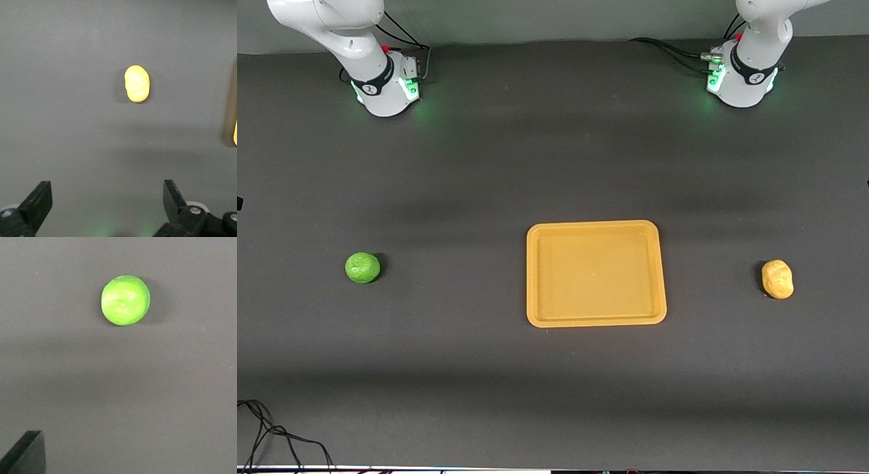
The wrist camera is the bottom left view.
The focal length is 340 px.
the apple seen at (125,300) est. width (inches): 3.0
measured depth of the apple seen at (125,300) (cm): 49.5
